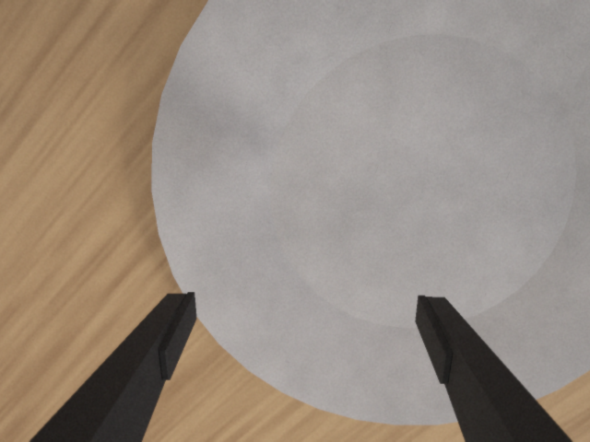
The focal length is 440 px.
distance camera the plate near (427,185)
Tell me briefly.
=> Roughly 0.196 metres.
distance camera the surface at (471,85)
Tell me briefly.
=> Roughly 0.181 metres.
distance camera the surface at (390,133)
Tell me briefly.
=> Roughly 0.190 metres.
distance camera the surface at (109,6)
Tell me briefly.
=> Roughly 0.186 metres.
